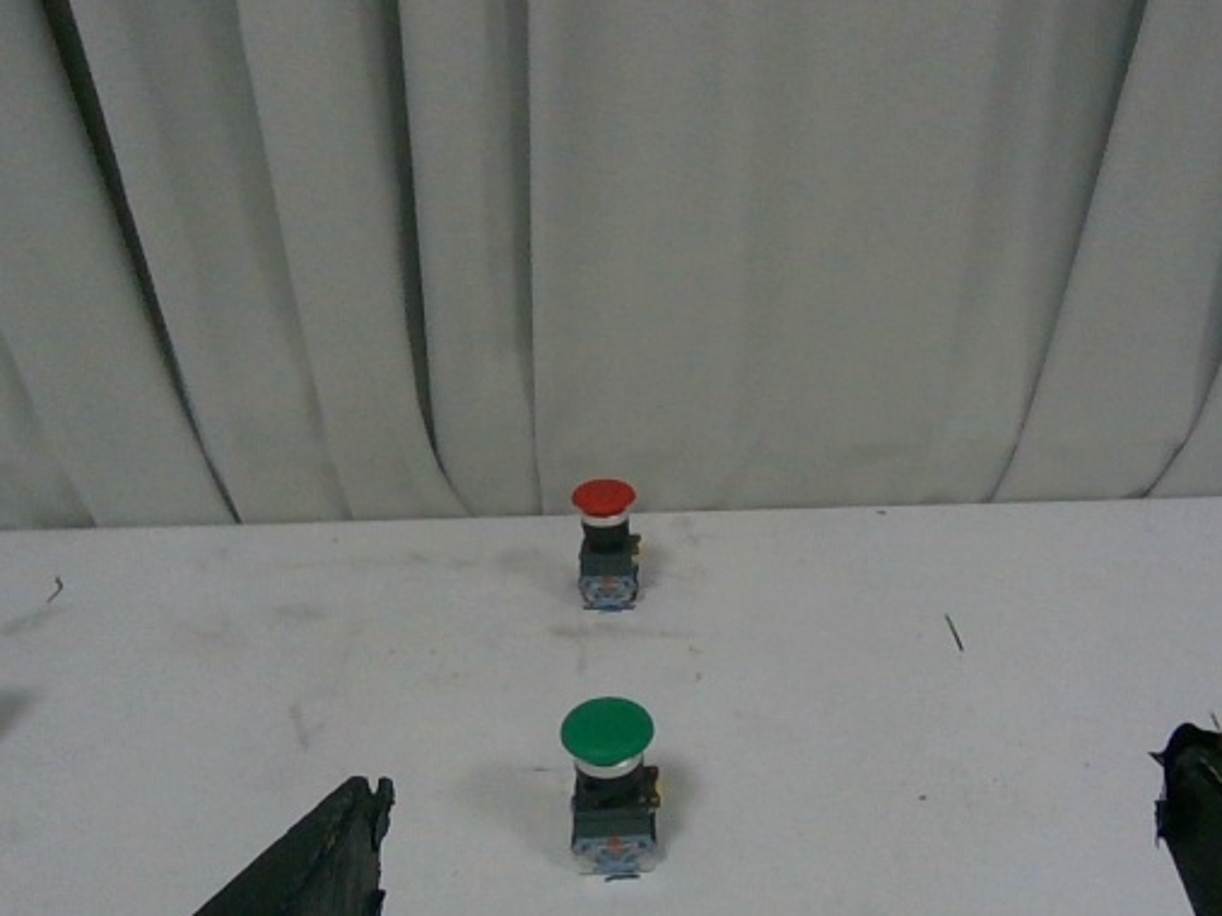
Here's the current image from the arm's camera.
**Question:** Looking at this photo, what's the depth of the green button seen at x=603, y=734 (millimeters)? Roughly is fine. Tell me briefly.
**Answer:** Around 387 mm.

**Question:** Width across the green button seen at x=603, y=734, please. Report lengths in millimeters. Roughly is fine. Tell me briefly.
**Answer:** 36 mm

**Question:** Tell me how far into the scene the red-capped button seen at x=603, y=495 sits, measured from the camera. Report lengths in millimeters. Roughly is fine. Answer in a sentence.
**Answer:** The red-capped button seen at x=603, y=495 sits about 574 mm away.

